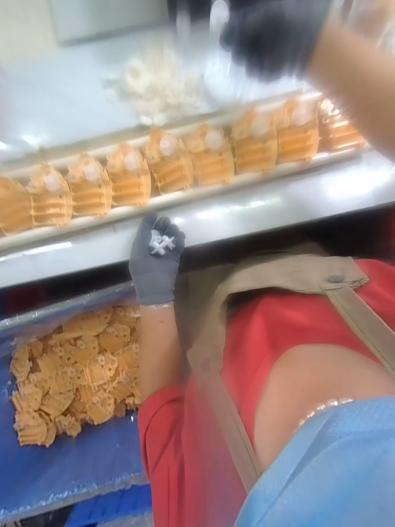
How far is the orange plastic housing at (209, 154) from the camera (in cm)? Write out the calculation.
Edge pixels: (201, 123), (220, 184)
Actual size ~ 10.8 cm
Apparent size = sqrt((220 - 201)**2 + (184 - 123)**2) = 64 px
Focal length ~ 210 px
Depth = focal length * actual size / apparent size = 210 * 10.8 / 64 = 35.4 cm
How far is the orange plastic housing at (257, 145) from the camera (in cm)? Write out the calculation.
Edge pixels: (254, 109), (254, 173)
Actual size ~ 10.8 cm
Apparent size = 173 - 109 = 64 px
Depth = focal length * actual size / apparent size = 210 * 10.8 / 64 = 35.4 cm
